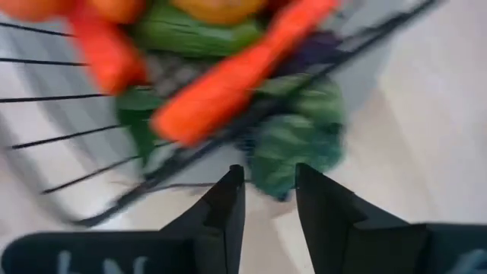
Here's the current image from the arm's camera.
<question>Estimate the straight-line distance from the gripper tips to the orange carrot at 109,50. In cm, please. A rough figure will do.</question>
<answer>The orange carrot at 109,50 sits 15 cm from the gripper's fingertips.</answer>
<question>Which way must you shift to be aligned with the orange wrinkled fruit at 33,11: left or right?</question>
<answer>To line up with the orange wrinkled fruit at 33,11, the gripper must shift left.</answer>
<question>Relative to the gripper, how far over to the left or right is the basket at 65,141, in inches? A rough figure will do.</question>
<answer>The left-right offset of the basket at 65,141 with respect to the end effector is 8 in left.</answer>
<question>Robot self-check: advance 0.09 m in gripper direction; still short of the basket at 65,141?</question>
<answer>yes</answer>
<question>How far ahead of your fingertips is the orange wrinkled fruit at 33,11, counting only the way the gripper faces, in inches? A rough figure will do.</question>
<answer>Looking down the gripper's axis, the fingertips are behind the orange wrinkled fruit at 33,11 by 3 in.</answer>
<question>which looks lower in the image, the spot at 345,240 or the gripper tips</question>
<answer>In the image, the spot at 345,240 appears lower than the gripper tips.</answer>
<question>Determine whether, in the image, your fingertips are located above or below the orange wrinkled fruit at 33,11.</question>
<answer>The fingertips appear below the orange wrinkled fruit at 33,11 in the image.</answer>
